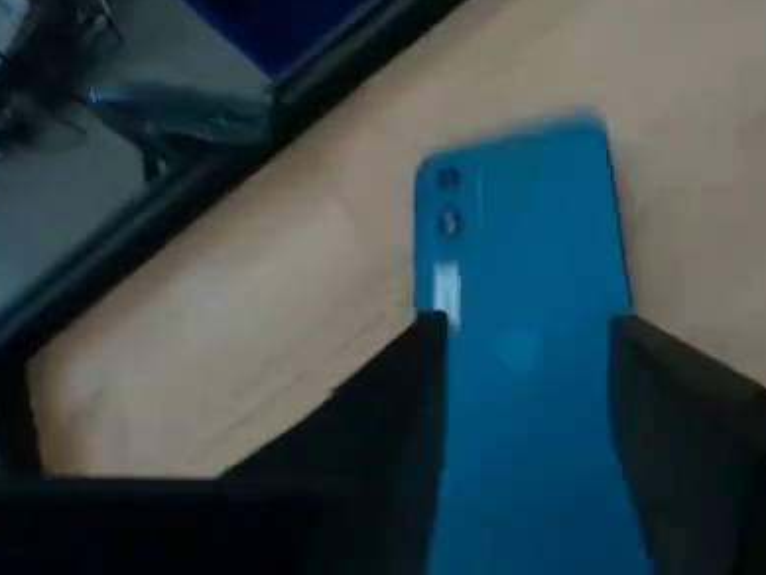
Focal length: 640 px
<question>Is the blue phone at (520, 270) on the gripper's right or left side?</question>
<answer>right</answer>
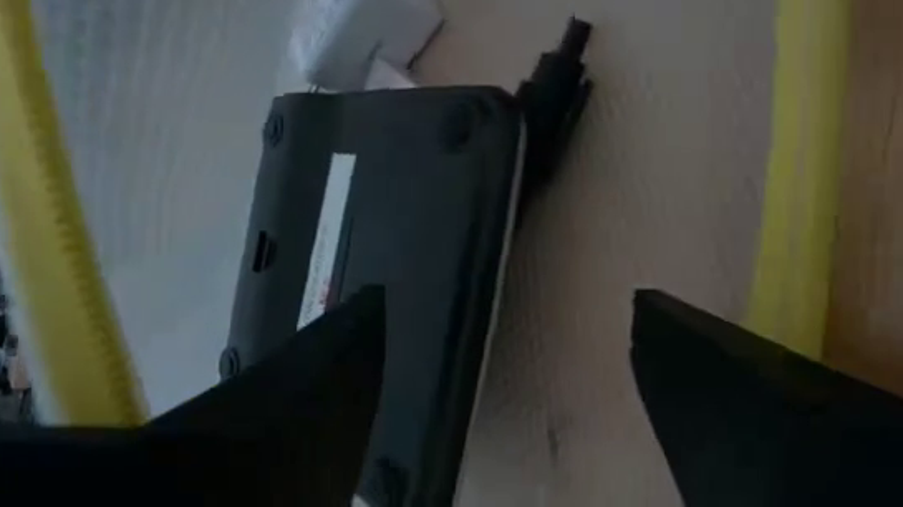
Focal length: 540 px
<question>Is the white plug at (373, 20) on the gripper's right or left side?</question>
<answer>left</answer>
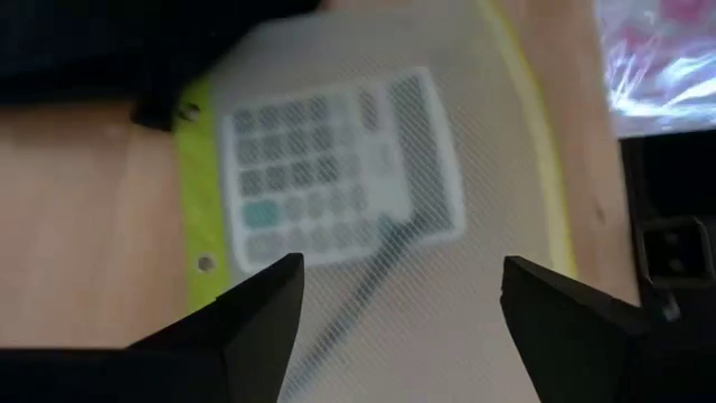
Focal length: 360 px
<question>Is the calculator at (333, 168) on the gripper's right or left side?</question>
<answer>left</answer>
